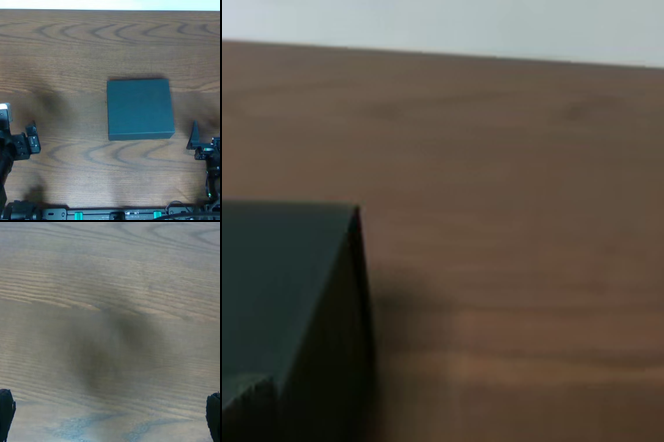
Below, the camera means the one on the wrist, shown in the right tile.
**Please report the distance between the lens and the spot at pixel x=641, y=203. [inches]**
17.1 in

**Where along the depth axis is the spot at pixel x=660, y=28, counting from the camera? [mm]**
565 mm

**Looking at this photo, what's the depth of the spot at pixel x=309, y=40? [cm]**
62.9 cm

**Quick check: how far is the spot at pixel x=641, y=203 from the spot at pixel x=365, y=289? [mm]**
189 mm

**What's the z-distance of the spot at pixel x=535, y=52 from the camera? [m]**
0.596 m

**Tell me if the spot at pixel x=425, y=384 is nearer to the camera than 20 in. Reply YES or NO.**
YES

